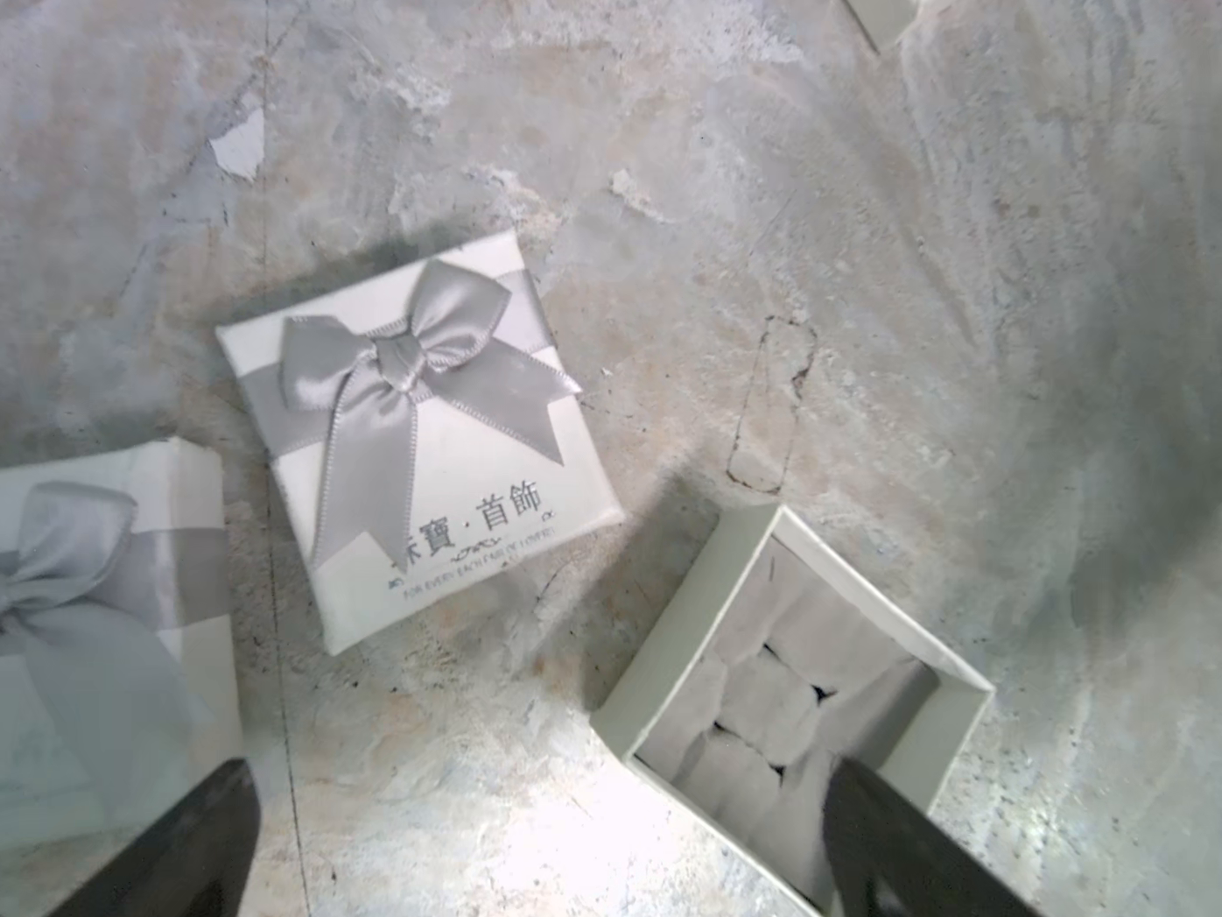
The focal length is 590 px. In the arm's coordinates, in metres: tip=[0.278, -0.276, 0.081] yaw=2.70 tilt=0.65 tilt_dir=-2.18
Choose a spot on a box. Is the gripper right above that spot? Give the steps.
Box: at (495, 502)
Spot straight below the gripper: (509, 680)
Error right in the image ≈ -0.005 m
Error up in the image ≈ 0.044 m
Image right, in the arm's axes = (cos(yaw), sin(yaw)) = (cos(2.70), sin(2.70)) = (-0.904, 0.427)
Image up, in the arm's axes = (-sin(yaw), cos(yaw)) = (-0.427, -0.904)
Move = error right × image right + error up × image up = -0.005 × (-0.904, 0.427) + 0.044 × (-0.427, -0.904) = (-0.014, -0.042) m
Target = tip + move = (0.278, -0.276) + (-0.014, -0.042) = (0.264, -0.318) m
Length of the move = √((-0.014)² + (-0.042)²) = 0.044 m
Lined up (within 0.02 m)? 0.044 ≥ 0.02, so no
